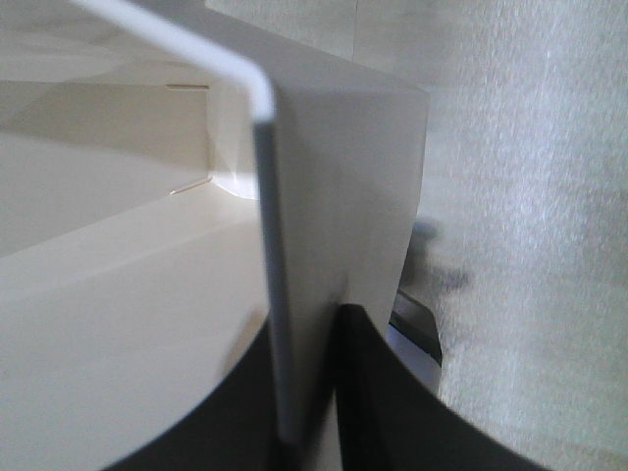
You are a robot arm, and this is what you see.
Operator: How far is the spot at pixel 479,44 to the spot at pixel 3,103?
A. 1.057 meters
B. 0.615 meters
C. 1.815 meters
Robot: B
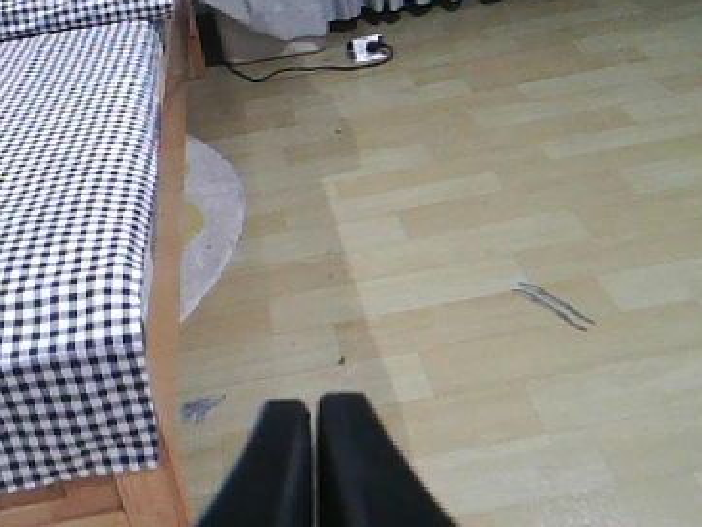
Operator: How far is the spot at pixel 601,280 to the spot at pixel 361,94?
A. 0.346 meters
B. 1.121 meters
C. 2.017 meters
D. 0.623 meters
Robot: B
